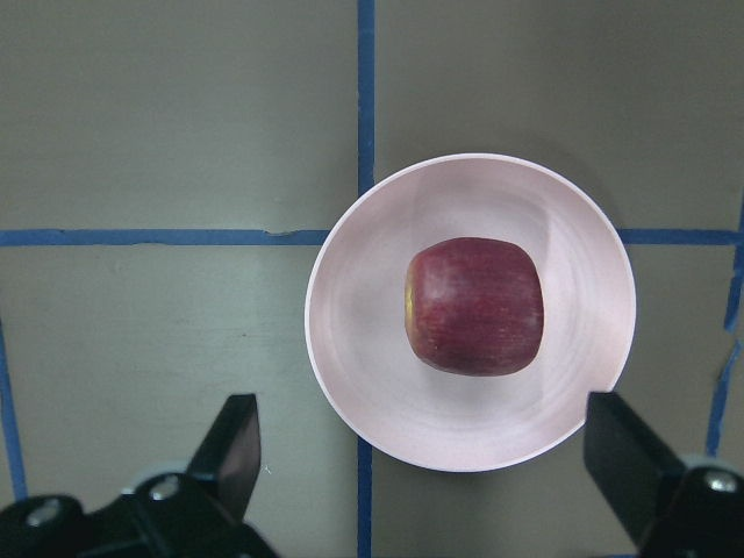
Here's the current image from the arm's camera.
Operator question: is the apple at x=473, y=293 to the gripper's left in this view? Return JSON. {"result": false}
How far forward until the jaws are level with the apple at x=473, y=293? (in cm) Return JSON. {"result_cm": 11.1}
